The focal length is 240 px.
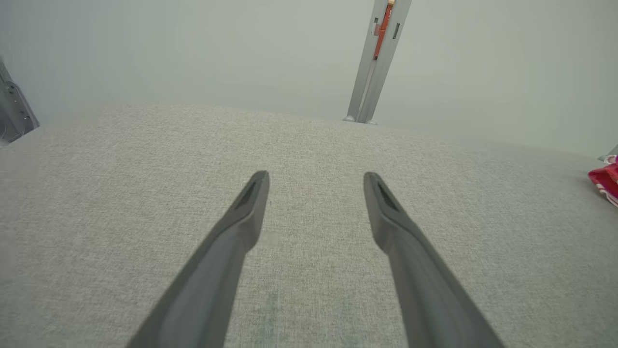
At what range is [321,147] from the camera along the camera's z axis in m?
0.31

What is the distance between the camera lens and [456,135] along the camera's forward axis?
74.2cm

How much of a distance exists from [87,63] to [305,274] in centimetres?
80.7

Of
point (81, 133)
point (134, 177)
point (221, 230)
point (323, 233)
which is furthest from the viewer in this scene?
point (81, 133)

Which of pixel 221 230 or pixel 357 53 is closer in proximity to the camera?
pixel 221 230

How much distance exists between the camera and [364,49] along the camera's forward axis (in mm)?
596

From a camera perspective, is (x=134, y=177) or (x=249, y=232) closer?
(x=249, y=232)

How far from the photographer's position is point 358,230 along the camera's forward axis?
0.677ft

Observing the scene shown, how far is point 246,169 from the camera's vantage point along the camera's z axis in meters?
0.25

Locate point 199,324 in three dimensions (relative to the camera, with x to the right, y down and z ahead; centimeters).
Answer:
(-2.6, 3.8, 5.4)

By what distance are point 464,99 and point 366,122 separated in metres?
0.28

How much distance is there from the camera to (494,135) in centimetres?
74.5

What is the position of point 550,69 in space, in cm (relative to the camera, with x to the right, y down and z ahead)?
(67.5, -26.9, 61.8)

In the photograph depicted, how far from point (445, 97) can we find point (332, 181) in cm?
59.1

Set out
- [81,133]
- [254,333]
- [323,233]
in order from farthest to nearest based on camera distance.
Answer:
1. [81,133]
2. [323,233]
3. [254,333]

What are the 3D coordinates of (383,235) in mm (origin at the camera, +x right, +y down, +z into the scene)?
(26, 24, 81)

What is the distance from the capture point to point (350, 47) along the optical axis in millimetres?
593

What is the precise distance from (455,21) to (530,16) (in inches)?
7.51

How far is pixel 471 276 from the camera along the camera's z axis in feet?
0.61

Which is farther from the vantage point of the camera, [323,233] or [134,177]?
[134,177]

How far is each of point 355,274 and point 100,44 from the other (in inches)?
31.13

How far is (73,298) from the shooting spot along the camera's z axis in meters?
0.14

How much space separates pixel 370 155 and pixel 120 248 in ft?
0.88
